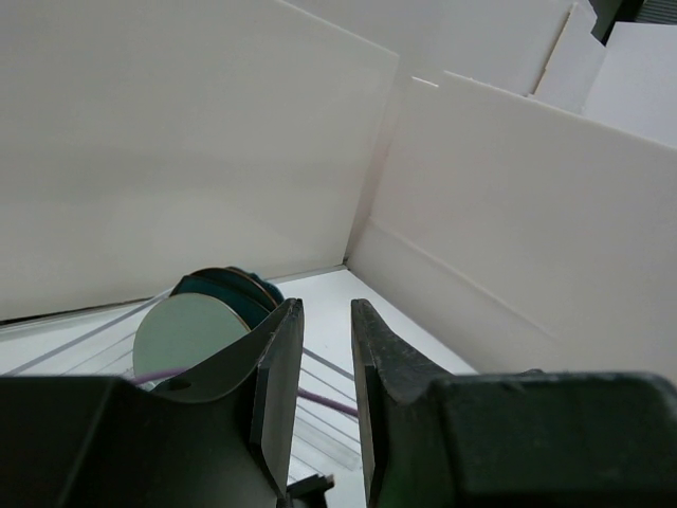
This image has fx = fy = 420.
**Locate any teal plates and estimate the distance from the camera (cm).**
[227, 284], 54.1 cm

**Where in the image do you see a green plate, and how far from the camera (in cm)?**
[191, 331], 52.9 cm

